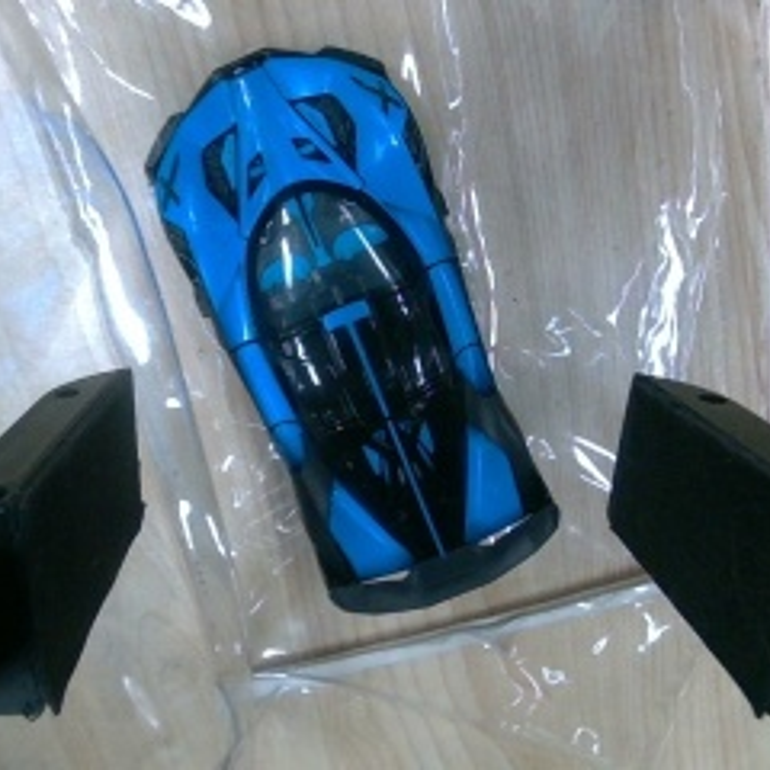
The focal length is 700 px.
What's the blue toy car at <299, 206>'s width?
[A] 0.8 cm
[B] 6.2 cm
[C] 1.6 cm
[D] 3.2 cm
=> B
Give an estimate of the overall length of the blue toy car at <299, 206>.
[A] 32.1 cm
[B] 7.0 cm
[C] 15.0 cm
=> C
How far away does the blue toy car at <299, 206> sit from the point where this was shot?
[A] 16.9 cm
[B] 29.0 cm
=> A
